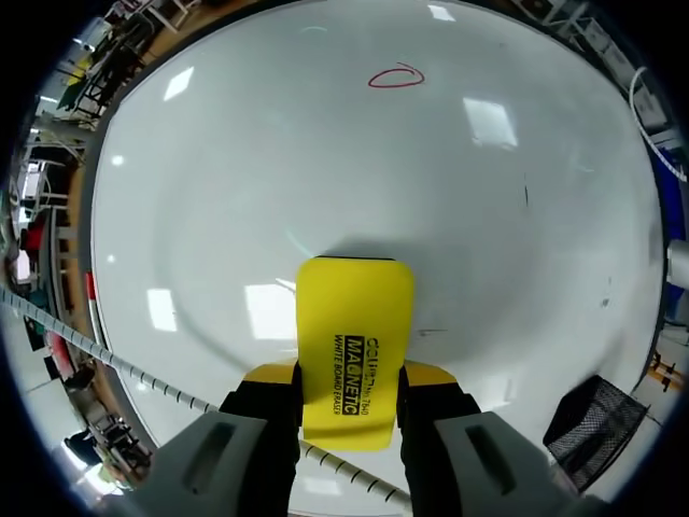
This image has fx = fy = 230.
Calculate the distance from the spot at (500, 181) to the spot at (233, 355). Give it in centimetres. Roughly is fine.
20 cm
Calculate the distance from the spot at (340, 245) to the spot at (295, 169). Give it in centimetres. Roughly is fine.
5 cm
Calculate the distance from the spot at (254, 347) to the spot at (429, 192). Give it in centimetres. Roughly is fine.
14 cm
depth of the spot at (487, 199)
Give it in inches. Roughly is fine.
4 in
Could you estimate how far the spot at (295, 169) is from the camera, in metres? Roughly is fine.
0.12 m
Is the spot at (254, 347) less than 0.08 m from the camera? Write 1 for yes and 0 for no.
0
